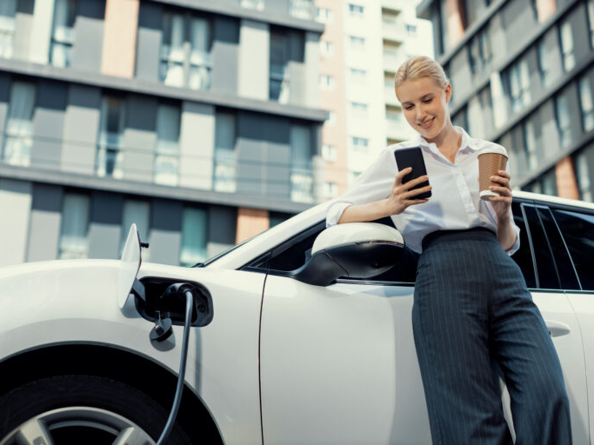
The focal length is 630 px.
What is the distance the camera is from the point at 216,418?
1.84 m

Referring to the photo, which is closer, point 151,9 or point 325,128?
point 151,9

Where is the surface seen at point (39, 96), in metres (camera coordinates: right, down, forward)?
(-7.10, -3.47, 17.42)

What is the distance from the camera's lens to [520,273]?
6.44ft

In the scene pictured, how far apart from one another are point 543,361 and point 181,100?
57.6 ft

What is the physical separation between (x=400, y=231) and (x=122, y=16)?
18.2 metres

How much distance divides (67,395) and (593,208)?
6.86 ft

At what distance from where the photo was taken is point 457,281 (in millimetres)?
1893

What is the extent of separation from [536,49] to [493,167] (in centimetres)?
2405

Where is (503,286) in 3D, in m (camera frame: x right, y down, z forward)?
(0.63, 0.19, 1.90)

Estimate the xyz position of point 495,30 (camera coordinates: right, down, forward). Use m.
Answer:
(8.16, -7.89, 25.81)

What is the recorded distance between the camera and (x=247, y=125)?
61.8 feet

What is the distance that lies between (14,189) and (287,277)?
52.9ft

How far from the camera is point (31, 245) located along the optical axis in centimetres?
1640

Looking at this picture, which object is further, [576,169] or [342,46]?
[342,46]

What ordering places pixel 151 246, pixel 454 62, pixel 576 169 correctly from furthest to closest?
pixel 454 62 → pixel 576 169 → pixel 151 246

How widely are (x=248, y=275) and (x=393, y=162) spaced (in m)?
0.63

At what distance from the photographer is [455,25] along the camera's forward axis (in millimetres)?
28271

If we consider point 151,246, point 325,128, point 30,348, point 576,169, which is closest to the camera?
point 30,348

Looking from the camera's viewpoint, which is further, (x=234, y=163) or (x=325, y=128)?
(x=325, y=128)

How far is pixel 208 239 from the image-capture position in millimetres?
17605

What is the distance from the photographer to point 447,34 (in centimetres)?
2902

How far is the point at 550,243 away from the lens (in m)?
2.43
